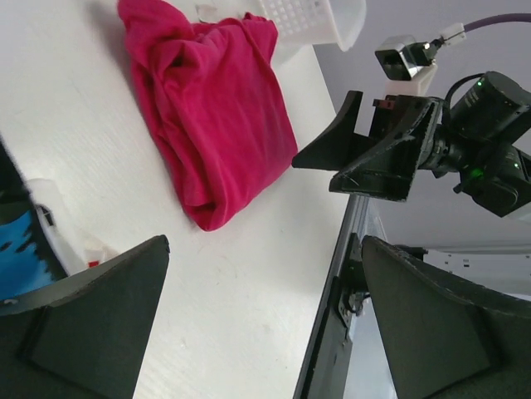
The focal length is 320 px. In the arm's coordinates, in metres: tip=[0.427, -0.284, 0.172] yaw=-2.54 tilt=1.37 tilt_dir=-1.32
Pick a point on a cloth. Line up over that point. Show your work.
Cloth: pixel (211, 100)
Spot straight below the gripper: (83, 263)
Gap right in the picture ~ 0.090 m
Gap up in the picture ~ 0.174 m
Picture right, in the arm's axes = (cos(yaw), sin(yaw)) = (cos(-2.54), sin(-2.54)) = (-0.824, -0.566)
Picture up, in the arm's axes = (-sin(yaw), cos(yaw)) = (0.566, -0.824)
Move = gap right * picture right + gap up * picture up = 0.090 * (-0.824, -0.566) + 0.174 * (0.566, -0.824) = (0.024, -0.194) m
Target = tip + move = (0.427, -0.284) + (0.024, -0.194) = (0.451, -0.478) m
Length of the move = sqrt(0.024**2 + (-0.194)**2) = 0.195 m
Lined up before the move (within 0.02 m)? 0.195 >= 0.02, so no
